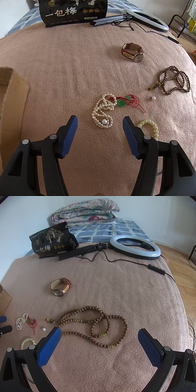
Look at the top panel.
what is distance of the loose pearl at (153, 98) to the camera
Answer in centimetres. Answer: about 17.6 cm
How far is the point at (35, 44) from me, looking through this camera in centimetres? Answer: about 22.3 cm
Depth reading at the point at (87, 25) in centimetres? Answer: about 27.2 cm
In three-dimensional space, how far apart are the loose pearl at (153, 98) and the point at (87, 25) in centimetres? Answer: about 30.8 cm
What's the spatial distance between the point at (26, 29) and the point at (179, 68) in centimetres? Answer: about 61.8 cm
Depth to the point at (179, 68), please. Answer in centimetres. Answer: about 23.1 cm
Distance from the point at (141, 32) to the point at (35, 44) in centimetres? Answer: about 37.3 cm
